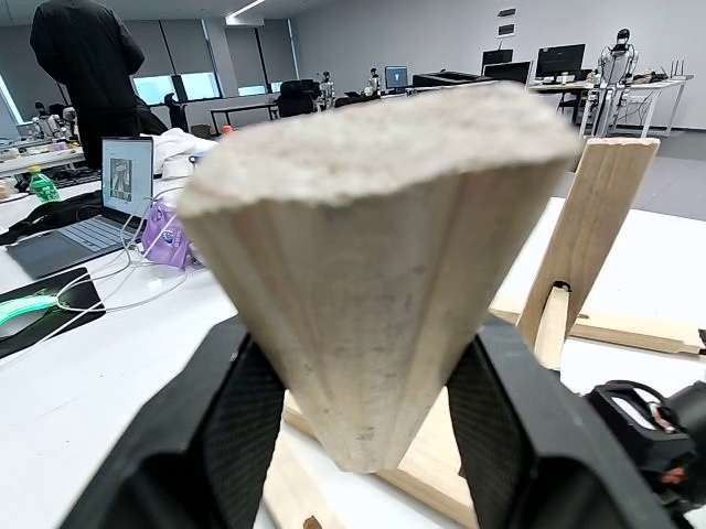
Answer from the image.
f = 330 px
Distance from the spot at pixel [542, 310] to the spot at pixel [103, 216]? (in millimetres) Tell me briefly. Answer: Just about 1178 mm.
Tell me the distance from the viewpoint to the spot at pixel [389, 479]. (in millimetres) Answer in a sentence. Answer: The depth is 264 mm.
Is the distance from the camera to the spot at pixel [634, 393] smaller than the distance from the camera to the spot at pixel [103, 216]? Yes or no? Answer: Yes.
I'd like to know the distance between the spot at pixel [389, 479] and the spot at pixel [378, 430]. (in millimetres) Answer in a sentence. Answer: It's about 202 mm.
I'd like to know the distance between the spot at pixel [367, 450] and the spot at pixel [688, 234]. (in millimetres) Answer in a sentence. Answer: My estimate is 748 mm.
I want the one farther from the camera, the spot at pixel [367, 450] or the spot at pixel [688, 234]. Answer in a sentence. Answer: I'd go with the spot at pixel [688, 234].
